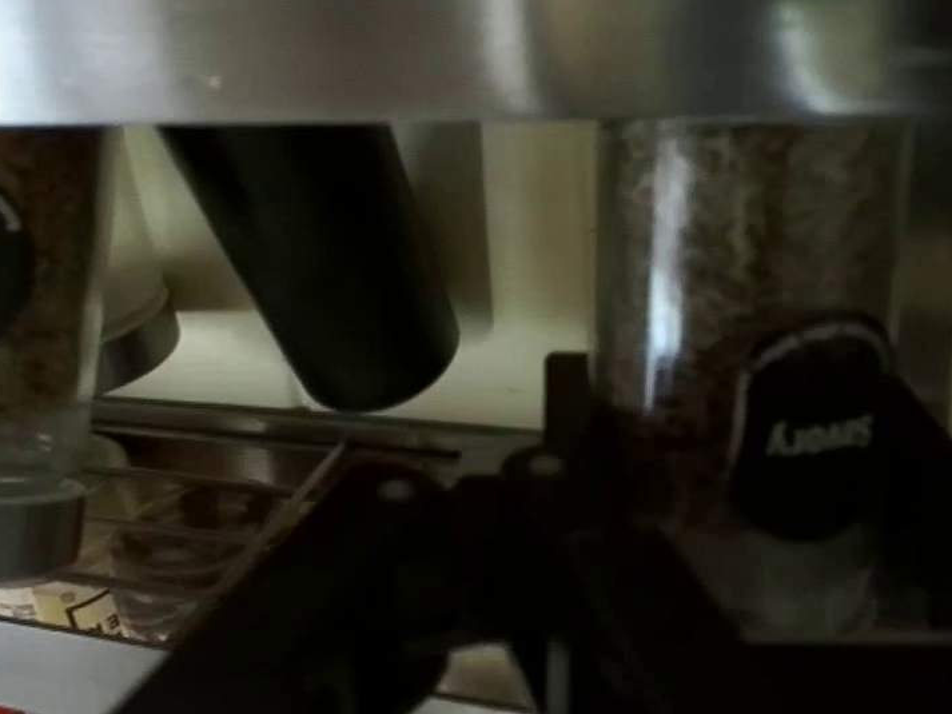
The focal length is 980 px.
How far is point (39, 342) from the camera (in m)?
0.16
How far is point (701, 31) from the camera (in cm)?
10.5
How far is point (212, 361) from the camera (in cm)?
26.1
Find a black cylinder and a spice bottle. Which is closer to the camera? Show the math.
Black cylinder: at (303, 194), depth ≈ 17.6 cm
Spice bottle: at (743, 361), depth ≈ 13.4 cm
Depths: 13.4 < 17.6
Closer: spice bottle
